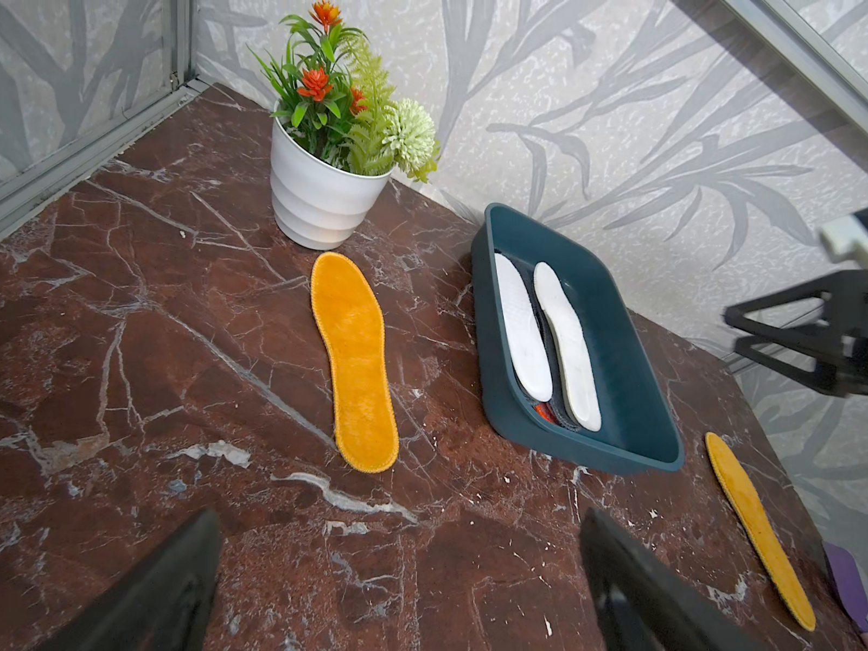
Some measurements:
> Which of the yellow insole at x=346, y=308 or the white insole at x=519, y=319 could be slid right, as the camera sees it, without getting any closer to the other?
the white insole
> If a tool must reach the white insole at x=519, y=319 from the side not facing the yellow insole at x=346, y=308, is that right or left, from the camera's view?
right
